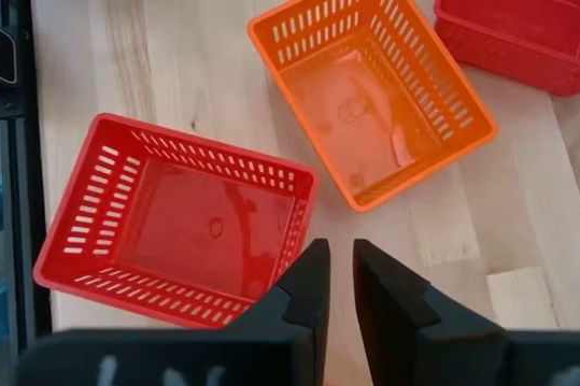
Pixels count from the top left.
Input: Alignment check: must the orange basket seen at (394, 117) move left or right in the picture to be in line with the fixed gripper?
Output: Left.
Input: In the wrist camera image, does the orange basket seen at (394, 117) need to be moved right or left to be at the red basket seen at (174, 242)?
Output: Left.
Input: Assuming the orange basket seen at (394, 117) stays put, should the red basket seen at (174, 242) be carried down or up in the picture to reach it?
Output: Up.
